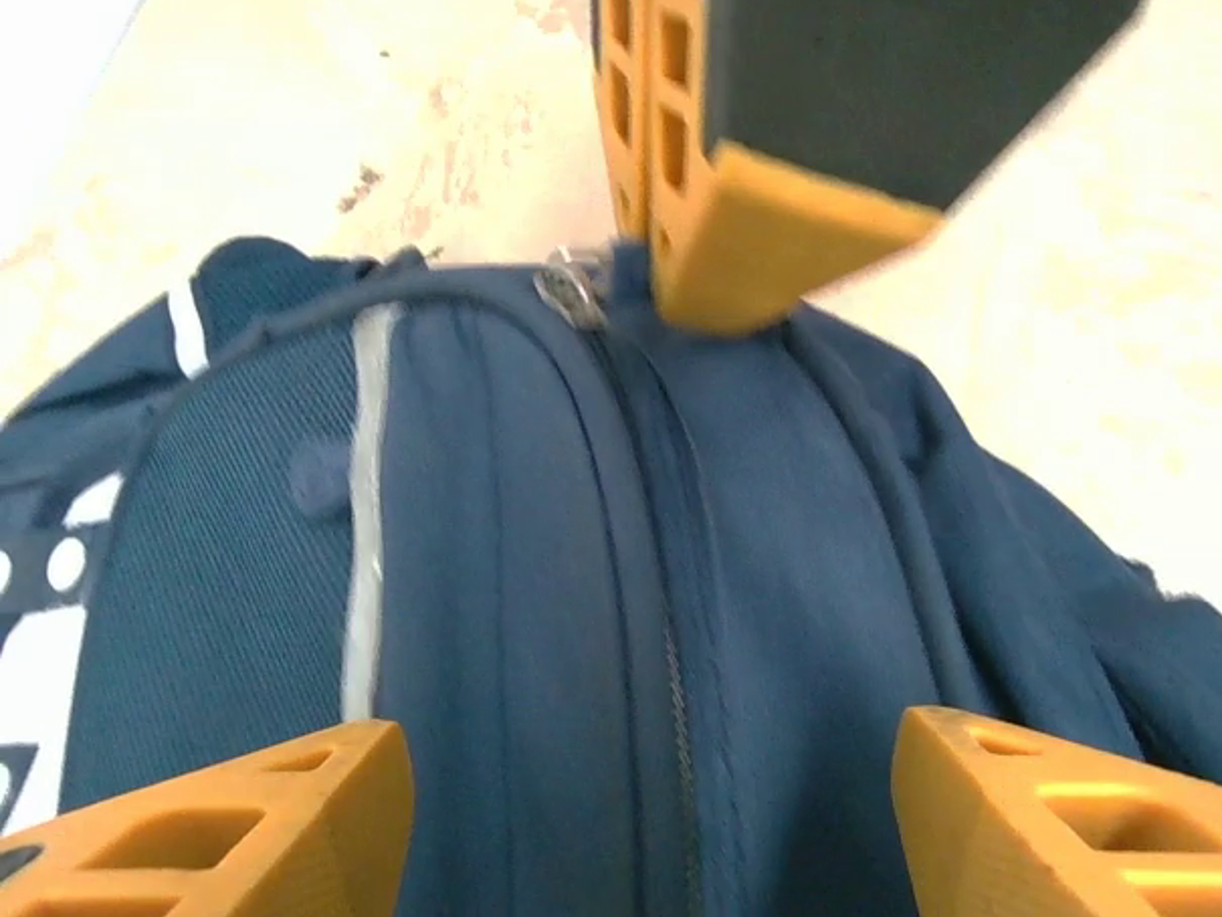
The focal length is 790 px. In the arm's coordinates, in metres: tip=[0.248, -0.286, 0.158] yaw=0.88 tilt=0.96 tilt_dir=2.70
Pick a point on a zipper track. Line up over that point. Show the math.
Zipper track: pixel (667, 647)
Going straight down, the gripper lands at: (678, 758)
Error right in the picture ~ -0.001 m
Error up in the picture ~ 0.014 m
Picture right, in the arm's axes = (cos(yaw), sin(yaw)) = (cos(0.88), sin(0.88)) = (0.637, 0.771)
Picture up, in the arm's axes = (-sin(yaw), cos(yaw)) = (-0.771, 0.637)
Move = error right * picture right + error up * picture up = -0.001 * (0.637, 0.771) + 0.014 * (-0.771, 0.637) = (-0.011, 0.008) m
Target = tip + move = (0.248, -0.286) + (-0.011, 0.008) = (0.237, -0.278) m
Distance to move = sqrt((-0.011)**2 + 0.008**2) = 0.014 m
Lined up to begin with (within 0.02 m)? 0.014 < 0.02, so yes
